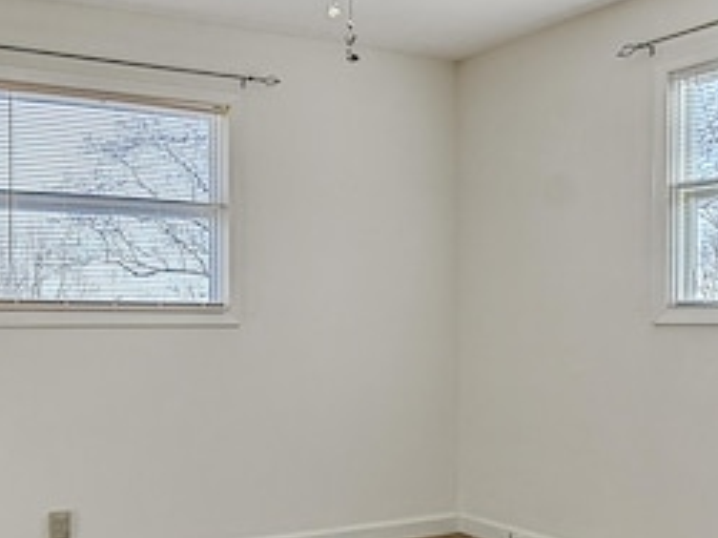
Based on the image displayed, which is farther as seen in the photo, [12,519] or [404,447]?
[404,447]

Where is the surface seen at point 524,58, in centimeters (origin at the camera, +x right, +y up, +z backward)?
(78, 102, -494)

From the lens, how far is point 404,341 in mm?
5076

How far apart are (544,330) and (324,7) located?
185 cm

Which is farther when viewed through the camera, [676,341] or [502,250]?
[502,250]

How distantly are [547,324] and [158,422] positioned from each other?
1928 millimetres

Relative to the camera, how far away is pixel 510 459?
4.93m

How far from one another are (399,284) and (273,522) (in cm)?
141

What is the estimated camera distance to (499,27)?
4.77 meters

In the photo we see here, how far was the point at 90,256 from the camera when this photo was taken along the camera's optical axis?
13.2ft

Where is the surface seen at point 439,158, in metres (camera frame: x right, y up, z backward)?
(0.40, 0.58, -5.27)

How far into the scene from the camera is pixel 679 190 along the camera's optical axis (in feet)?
14.0

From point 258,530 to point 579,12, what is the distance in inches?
111

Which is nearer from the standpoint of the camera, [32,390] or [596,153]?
[32,390]

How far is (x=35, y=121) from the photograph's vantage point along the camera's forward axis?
154 inches

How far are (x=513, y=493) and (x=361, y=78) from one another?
7.32ft

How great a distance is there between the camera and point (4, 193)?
3793mm

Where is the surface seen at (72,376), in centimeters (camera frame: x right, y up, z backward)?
(-124, -47, -394)

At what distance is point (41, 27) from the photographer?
155 inches

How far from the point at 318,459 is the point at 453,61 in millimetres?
2249

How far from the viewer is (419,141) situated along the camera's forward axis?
519cm
